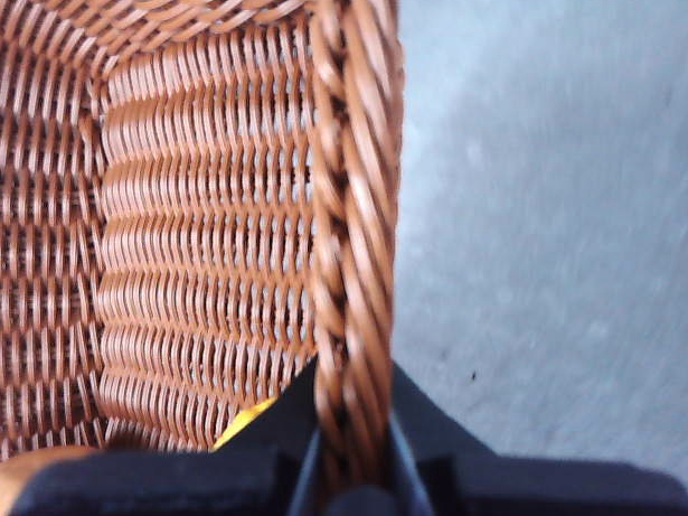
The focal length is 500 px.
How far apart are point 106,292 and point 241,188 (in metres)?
0.09

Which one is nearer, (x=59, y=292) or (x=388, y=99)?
(x=388, y=99)

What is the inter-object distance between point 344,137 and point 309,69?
0.10 m

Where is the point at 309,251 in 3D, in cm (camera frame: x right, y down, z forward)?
(-1.2, -0.2, 17.3)

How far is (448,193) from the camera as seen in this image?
1.272ft

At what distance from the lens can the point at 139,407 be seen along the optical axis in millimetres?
219

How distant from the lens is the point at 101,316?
0.24 m

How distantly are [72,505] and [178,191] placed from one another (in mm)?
169

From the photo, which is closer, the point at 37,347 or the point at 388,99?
the point at 388,99

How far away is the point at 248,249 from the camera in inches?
7.38

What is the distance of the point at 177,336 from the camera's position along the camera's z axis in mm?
208

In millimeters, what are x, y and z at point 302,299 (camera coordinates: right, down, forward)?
(-14, 14, 175)

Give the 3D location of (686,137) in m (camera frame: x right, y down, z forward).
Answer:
(0.230, -0.081, 0.333)

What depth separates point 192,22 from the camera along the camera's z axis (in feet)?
0.64

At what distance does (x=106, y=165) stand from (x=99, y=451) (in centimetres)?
13.2

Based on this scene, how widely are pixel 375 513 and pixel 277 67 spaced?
0.15m

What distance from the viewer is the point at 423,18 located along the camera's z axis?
17.77 inches

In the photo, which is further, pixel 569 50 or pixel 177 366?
pixel 569 50

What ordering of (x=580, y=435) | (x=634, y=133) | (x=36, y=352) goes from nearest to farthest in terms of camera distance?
(x=36, y=352)
(x=580, y=435)
(x=634, y=133)

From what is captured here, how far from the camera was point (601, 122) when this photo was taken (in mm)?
358

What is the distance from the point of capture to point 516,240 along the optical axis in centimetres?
35.6

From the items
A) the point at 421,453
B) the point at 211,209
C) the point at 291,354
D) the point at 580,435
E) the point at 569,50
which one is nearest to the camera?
the point at 421,453

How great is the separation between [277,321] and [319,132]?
0.10 metres
